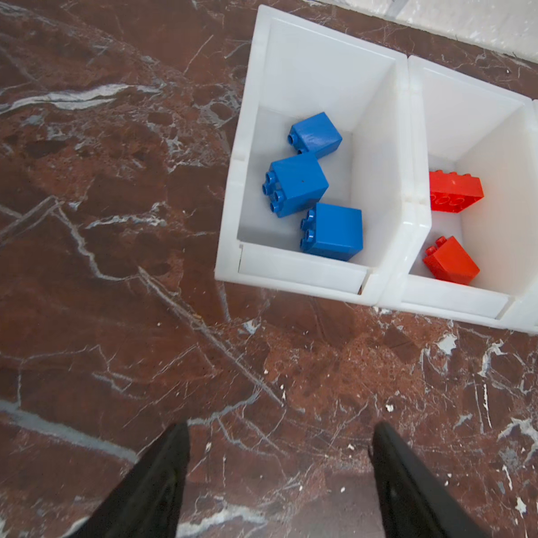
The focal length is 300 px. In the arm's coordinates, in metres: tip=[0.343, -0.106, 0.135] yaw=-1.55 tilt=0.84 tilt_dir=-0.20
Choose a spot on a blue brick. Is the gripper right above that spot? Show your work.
Blue brick: at (331, 225)
Spot straight below the gripper: (234, 411)
Gap right in the image ≈ 0.064 m
Gap up in the image ≈ 0.123 m
Image right, in the arm's axes = (cos(yaw), sin(yaw)) = (cos(-1.55), sin(-1.55)) = (0.021, -1.000)
Image up, in the arm's axes = (-sin(yaw), cos(yaw)) = (1.000, 0.021)
Move = gap right * image right + gap up * image up = 0.064 * (0.021, -1.000) + 0.123 * (1.000, 0.021) = (0.124, -0.061) m
Target = tip + move = (0.343, -0.106) + (0.124, -0.061) = (0.467, -0.167) m
Distance to move = sqrt(0.124^2 + (-0.061)^2) = 0.138 m
Lined up (within 0.02 m)? 0.138 >= 0.02, so no
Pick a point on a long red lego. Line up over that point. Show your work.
Long red lego: at (456, 191)
Spot straight below the gripper: (234, 411)
Gap right in the image ≈ 0.186 m
Gap up in the image ≈ 0.166 m
Image right, in the arm's axes = (cos(yaw), sin(yaw)) = (cos(-1.55), sin(-1.55)) = (0.021, -1.000)
Image up, in the arm's axes = (-sin(yaw), cos(yaw)) = (1.000, 0.021)
Move = gap right * image right + gap up * image up = 0.186 * (0.021, -1.000) + 0.166 * (1.000, 0.021) = (0.170, -0.183) m
Target = tip + move = (0.343, -0.106) + (0.170, -0.183) = (0.513, -0.289) m
Distance to move = sqrt(0.170^2 + (-0.183)^2) = 0.250 m
Lined up before moving (within 0.02 m)? 0.250 >= 0.02, so no
